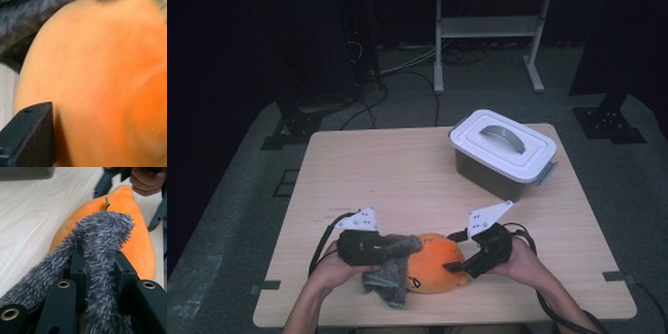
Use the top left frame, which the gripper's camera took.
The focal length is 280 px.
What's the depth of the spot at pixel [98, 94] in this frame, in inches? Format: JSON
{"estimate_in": 3.4}
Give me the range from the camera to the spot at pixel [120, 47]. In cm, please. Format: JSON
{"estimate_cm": 10.8}
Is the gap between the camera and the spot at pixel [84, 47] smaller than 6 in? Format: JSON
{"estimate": true}
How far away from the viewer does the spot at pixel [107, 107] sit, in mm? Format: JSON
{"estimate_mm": 84}
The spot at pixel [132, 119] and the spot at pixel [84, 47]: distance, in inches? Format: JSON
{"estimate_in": 1.4}
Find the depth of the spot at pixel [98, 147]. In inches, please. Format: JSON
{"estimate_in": 3.3}
